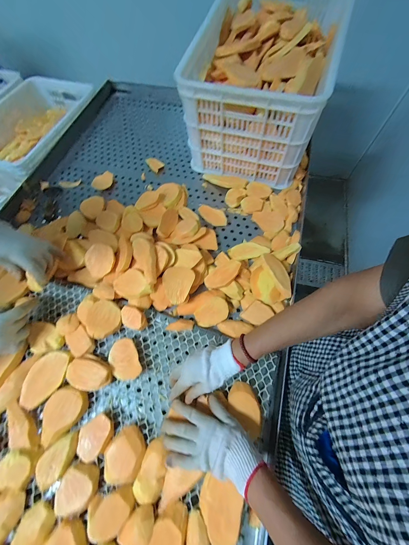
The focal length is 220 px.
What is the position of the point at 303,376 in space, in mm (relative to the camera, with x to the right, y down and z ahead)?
(175, 186, 388)

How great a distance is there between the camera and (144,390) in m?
0.478

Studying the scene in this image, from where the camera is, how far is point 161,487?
0.396 meters

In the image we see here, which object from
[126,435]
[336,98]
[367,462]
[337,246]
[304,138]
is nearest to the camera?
[367,462]

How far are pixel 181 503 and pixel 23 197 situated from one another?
3.067 feet

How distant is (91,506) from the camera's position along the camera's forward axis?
1.257 ft

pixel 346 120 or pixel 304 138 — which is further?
pixel 346 120

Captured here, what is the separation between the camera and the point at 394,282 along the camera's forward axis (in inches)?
9.41

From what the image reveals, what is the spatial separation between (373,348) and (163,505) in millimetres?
434

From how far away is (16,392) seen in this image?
0.461 metres

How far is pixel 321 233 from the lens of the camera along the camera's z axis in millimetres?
1492

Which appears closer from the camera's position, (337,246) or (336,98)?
(336,98)

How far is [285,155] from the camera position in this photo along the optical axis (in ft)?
1.921

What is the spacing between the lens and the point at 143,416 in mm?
458

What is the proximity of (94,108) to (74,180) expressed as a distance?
1.331 ft

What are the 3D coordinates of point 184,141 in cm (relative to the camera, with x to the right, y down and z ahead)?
(-7.2, -47.7, 79.6)

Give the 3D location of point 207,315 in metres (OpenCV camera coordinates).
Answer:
(0.006, 0.104, 0.529)

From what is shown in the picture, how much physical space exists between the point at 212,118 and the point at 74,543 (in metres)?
0.899

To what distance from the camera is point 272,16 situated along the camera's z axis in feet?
2.118

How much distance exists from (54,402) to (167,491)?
282 millimetres

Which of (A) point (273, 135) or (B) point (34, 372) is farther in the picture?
(A) point (273, 135)

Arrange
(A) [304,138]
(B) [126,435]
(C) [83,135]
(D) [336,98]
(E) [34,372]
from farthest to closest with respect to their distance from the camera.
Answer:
1. (D) [336,98]
2. (C) [83,135]
3. (A) [304,138]
4. (E) [34,372]
5. (B) [126,435]

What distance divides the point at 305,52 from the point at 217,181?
0.398m
